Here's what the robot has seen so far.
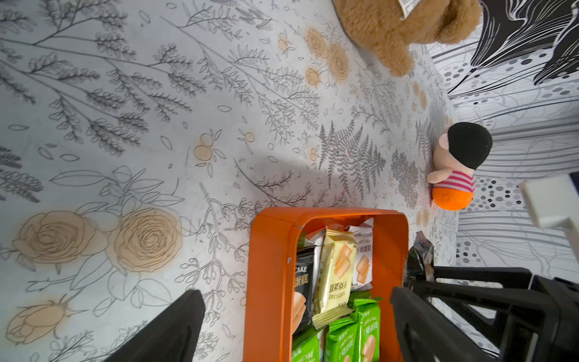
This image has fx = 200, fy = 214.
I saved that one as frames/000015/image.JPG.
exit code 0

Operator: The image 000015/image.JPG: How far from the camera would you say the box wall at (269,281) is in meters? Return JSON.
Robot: {"result_m": 0.152}
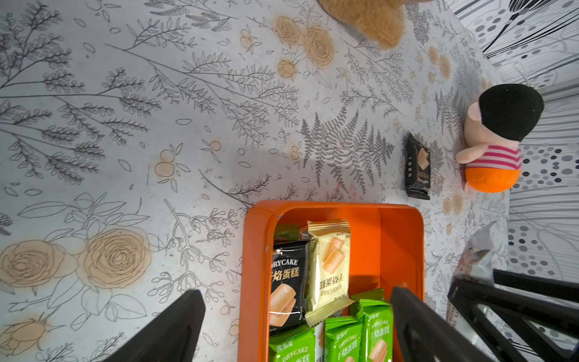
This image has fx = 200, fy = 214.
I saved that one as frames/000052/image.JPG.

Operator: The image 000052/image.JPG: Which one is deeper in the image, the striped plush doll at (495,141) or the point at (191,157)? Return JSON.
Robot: {"result": "striped plush doll at (495,141)"}
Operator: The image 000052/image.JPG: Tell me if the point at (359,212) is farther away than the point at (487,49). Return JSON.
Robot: {"result": false}
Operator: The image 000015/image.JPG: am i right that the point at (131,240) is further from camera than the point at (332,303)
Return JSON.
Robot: {"result": false}
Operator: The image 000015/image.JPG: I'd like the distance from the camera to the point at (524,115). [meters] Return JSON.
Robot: {"result_m": 0.594}
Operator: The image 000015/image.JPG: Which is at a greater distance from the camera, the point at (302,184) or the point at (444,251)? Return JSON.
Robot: {"result": "point at (444,251)"}
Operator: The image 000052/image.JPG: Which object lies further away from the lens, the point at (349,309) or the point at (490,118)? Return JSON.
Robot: {"result": "point at (490,118)"}
